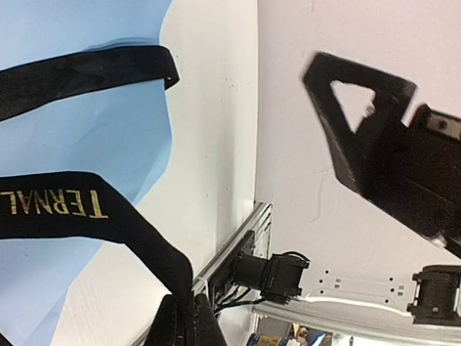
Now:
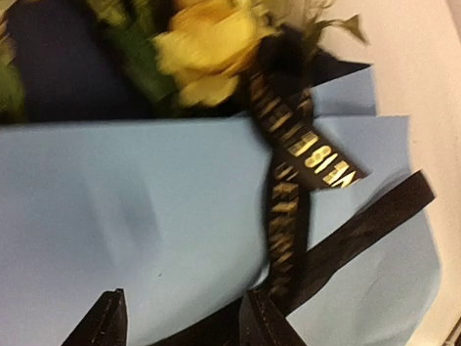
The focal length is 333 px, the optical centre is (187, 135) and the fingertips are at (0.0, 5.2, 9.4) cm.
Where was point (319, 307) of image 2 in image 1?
[24, 135]
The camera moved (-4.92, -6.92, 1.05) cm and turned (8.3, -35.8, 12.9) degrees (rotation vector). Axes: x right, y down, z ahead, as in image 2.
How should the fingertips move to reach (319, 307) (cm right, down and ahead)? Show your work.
Same point in image 1: (24, 135)
Lens distortion: too large to triangulate
Depth ≈ 16.7 cm
Right of the camera ≈ 7.7 cm
Down from the camera ≈ 10.1 cm
Offset = (right, down, depth) − fingertips = (7.7, 10.1, 16.7) − (0.0, 5.2, 9.4) = (7.7, 4.9, 7.3) cm
Is that point where the fingertips would close? no
